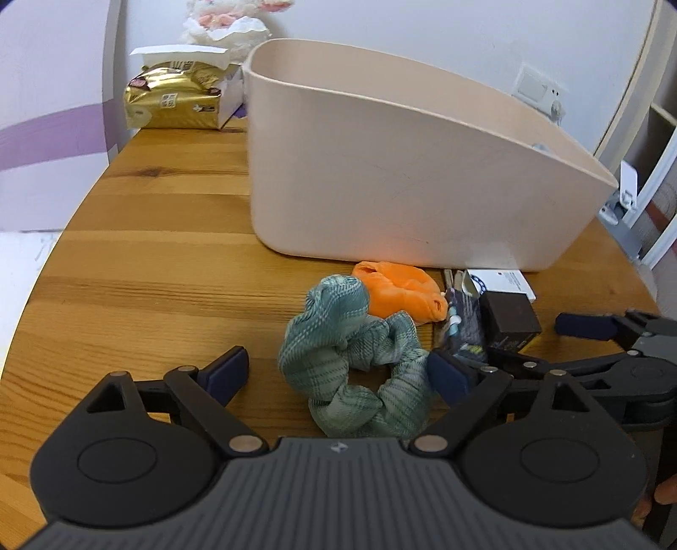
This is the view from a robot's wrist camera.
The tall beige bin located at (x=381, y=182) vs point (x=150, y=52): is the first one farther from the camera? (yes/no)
No

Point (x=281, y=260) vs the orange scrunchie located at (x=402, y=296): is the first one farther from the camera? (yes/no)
Yes

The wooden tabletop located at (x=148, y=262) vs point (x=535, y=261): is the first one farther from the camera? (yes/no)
No

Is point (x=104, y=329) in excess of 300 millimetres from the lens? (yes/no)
No

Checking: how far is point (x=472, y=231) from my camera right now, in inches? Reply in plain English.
Relative to the camera, point (x=472, y=231) sits at a depth of 7.6 inches.

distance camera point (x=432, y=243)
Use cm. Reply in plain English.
Along the camera's viewing axis, point (x=432, y=243) is 20.0 centimetres out.

